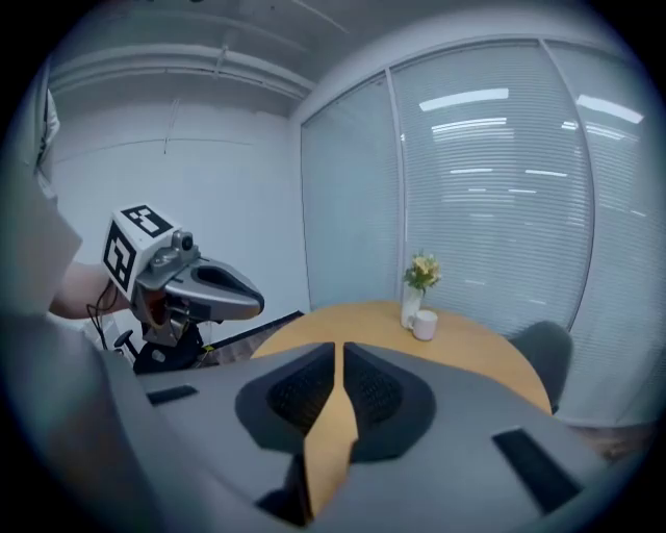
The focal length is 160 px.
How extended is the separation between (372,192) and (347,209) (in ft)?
0.85

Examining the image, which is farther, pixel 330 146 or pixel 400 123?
pixel 330 146

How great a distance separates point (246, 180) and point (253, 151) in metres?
0.35

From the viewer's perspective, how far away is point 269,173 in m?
1.47

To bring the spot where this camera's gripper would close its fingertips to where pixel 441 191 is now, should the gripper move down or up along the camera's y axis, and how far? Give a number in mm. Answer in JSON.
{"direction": "up", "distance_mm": 461}

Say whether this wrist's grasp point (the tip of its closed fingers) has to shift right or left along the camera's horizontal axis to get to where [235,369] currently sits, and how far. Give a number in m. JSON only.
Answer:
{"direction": "left", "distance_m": 0.038}

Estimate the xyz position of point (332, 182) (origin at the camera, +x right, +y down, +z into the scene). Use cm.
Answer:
(-6.3, -71.8, 127.3)

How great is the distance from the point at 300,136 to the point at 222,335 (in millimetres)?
2319

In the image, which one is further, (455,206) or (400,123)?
(400,123)

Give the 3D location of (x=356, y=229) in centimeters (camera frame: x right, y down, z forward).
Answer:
(12.9, -27.7, 119.7)

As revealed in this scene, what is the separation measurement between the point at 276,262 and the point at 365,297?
1.02m

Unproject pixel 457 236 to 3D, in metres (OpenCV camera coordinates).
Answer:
(0.631, -0.153, 0.724)

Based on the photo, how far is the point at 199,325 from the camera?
1.20 metres

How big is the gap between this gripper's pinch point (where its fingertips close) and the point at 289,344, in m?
0.55

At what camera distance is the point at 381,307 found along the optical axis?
0.83m

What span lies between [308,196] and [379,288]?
1.15 metres

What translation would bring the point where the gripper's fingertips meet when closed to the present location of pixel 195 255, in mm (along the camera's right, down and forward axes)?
(-184, -66, 58)

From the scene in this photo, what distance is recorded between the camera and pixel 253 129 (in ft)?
4.14

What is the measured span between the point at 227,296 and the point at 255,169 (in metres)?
1.77

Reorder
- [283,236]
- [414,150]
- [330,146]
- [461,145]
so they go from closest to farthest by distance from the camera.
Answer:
[461,145] → [414,150] → [330,146] → [283,236]

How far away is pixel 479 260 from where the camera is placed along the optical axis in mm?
661

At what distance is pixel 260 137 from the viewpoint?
133.5 centimetres

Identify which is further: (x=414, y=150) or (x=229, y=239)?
(x=229, y=239)

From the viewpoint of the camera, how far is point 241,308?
146 millimetres

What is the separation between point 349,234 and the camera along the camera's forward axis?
1.26 meters

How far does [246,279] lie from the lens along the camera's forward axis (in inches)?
7.18

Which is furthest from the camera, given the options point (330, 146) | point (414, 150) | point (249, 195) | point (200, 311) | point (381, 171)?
point (249, 195)
